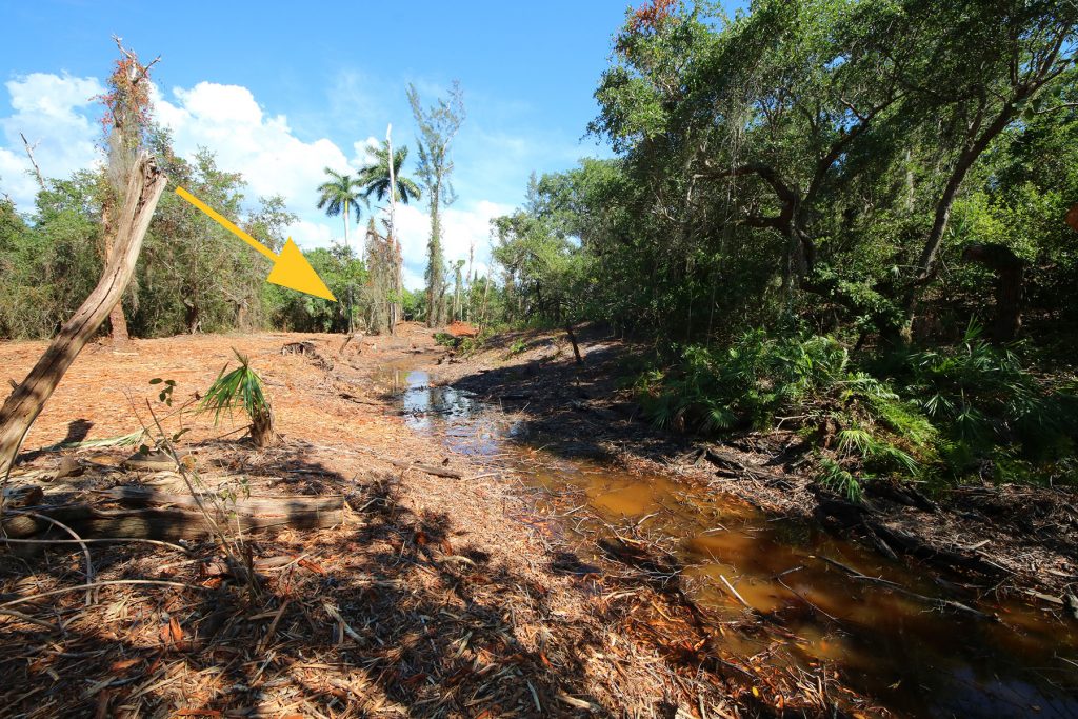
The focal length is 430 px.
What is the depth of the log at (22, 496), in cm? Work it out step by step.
Opposite edges: (5, 498), (44, 494)
Real span ≈ 22.5 cm
Span in pixels = √((44 − 5)² + (498 − 494)²) = 39 px
Distance from the camera = focal length × real span / span in pixels = 430 × 22.5 / 39 = 248.1 cm
